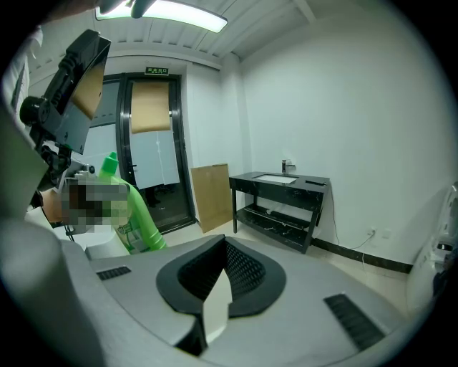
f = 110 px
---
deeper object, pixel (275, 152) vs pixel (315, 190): pixel (275, 152)
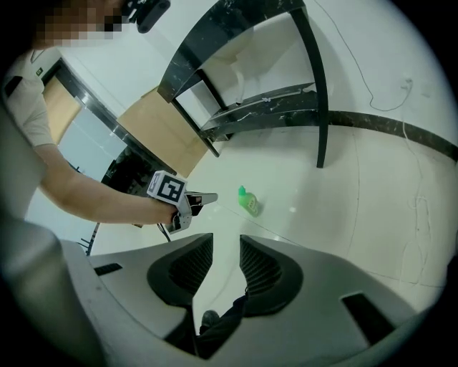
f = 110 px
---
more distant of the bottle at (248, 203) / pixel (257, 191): pixel (257, 191)
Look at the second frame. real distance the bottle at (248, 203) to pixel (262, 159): 0.45 meters
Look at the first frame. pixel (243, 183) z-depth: 1.13 meters
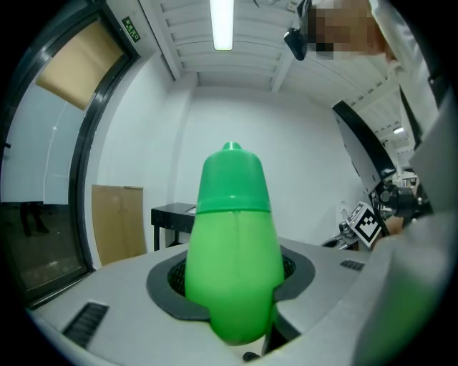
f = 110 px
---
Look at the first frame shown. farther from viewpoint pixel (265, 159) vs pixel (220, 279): pixel (265, 159)
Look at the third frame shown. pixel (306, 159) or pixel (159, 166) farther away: pixel (306, 159)
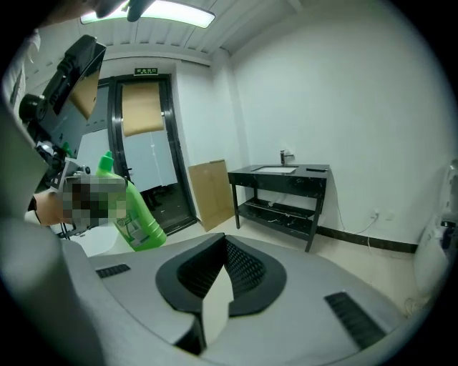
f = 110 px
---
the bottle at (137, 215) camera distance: 0.17 meters
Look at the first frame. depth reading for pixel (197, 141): 1.37 meters
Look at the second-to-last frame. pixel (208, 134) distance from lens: 1.32 meters
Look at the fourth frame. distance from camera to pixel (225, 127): 1.47 meters
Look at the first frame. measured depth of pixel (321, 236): 0.93 meters
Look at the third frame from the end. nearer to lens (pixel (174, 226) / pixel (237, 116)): pixel (174, 226)
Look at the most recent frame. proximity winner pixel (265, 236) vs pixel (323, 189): pixel (323, 189)
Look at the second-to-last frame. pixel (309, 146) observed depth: 1.33 meters
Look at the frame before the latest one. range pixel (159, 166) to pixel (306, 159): 1.89 meters
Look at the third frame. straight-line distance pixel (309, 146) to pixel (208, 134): 1.44 meters
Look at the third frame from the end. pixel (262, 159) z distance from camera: 0.79 meters
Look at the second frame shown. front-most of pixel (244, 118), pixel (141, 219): pixel (141, 219)
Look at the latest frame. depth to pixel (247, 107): 1.29 meters
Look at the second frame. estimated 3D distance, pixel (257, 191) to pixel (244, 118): 0.44 meters
